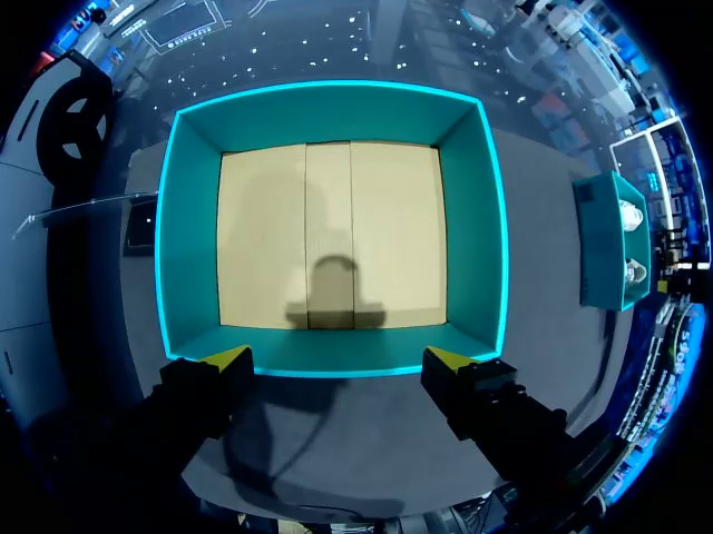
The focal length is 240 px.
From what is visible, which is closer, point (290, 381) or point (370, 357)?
point (370, 357)

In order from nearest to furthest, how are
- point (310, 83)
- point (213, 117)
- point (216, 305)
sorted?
point (310, 83) < point (213, 117) < point (216, 305)

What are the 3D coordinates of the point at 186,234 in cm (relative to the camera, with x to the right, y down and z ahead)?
(-20.5, -4.1, 24.6)

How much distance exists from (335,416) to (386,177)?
0.394m

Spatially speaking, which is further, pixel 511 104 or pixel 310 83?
pixel 511 104

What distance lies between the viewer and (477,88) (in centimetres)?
33.7

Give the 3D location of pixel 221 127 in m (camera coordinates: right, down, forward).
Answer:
(-0.171, -0.187, 0.243)

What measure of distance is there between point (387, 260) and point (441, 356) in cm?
24.6

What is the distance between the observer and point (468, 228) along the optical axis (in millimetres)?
273

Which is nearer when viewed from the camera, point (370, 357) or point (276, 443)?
point (370, 357)

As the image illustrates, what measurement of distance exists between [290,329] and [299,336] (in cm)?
3.4

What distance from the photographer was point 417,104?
22.5 cm

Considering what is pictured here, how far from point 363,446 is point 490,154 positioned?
494 millimetres

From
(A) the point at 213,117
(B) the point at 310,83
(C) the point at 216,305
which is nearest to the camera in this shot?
(B) the point at 310,83

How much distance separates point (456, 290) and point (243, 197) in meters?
0.343

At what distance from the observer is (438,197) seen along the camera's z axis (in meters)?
0.336

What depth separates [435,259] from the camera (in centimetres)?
33.8

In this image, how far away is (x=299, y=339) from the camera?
28.7cm

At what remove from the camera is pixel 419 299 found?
0.337 meters

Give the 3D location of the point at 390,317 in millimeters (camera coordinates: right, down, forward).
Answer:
(61, 75, 335)

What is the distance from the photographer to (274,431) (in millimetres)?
337

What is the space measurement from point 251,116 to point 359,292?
0.281 m

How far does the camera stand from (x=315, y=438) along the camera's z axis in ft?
1.115
